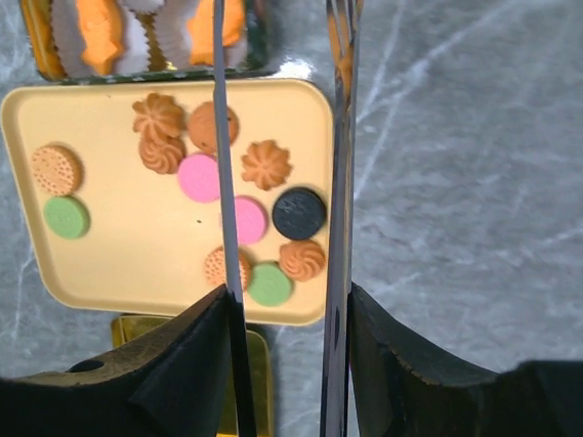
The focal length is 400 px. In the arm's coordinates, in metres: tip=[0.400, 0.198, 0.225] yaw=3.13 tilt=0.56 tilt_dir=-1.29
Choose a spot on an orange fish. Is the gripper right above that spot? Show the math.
Orange fish: pixel (101, 23)
Going straight down, the gripper lands at: (345, 184)
Offset right in the picture ≈ -0.189 m
Offset up in the picture ≈ 0.127 m
Picture right, in the arm's axes = (cos(yaw), sin(yaw)) = (cos(3.13), sin(3.13)) = (-1.000, 0.012)
Picture up, in the arm's axes = (-sin(yaw), cos(yaw)) = (-0.012, -1.000)
Move = offset right × picture right + offset up × picture up = -0.189 × (-1.000, 0.012) + 0.127 × (-0.012, -1.000) = (0.187, -0.129) m
Target = tip + move = (0.400, 0.198) + (0.187, -0.129) = (0.587, 0.069) m
Length of the move = √(0.187² + (-0.129)²) = 0.227 m
Lined up (within 0.02 m)? 0.227 ≥ 0.02, so no
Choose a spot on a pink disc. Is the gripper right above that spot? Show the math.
Pink disc: pixel (199, 169)
Going straight down, the gripper lands at: (345, 184)
Offset right in the picture ≈ -0.127 m
Offset up in the picture ≈ 0.012 m
Picture right, in the arm's axes = (cos(yaw), sin(yaw)) = (cos(3.13), sin(3.13)) = (-1.000, 0.012)
Picture up, in the arm's axes = (-sin(yaw), cos(yaw)) = (-0.012, -1.000)
Move = offset right × picture right + offset up × picture up = -0.127 × (-1.000, 0.012) + 0.012 × (-0.012, -1.000) = (0.127, -0.014) m
Target = tip + move = (0.400, 0.198) + (0.127, -0.014) = (0.527, 0.184) m
Length of the move = √(0.127² + (-0.014)²) = 0.128 m
Lined up (within 0.02 m)? 0.128 ≥ 0.02, so no
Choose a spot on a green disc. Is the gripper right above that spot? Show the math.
Green disc: pixel (65, 214)
Going straight down, the gripper lands at: (345, 184)
Offset right in the picture ≈ -0.272 m
Offset up in the picture ≈ -0.035 m
Picture right, in the arm's axes = (cos(yaw), sin(yaw)) = (cos(3.13), sin(3.13)) = (-1.000, 0.012)
Picture up, in the arm's axes = (-sin(yaw), cos(yaw)) = (-0.012, -1.000)
Move = offset right × picture right + offset up × picture up = -0.272 × (-1.000, 0.012) + (-0.035) × (-0.012, -1.000) = (0.272, 0.032) m
Target = tip + move = (0.400, 0.198) + (0.272, 0.032) = (0.672, 0.230) m
Length of the move = √(0.272² + 0.032²) = 0.274 m
Lined up (within 0.02 m)? 0.274 ≥ 0.02, so no
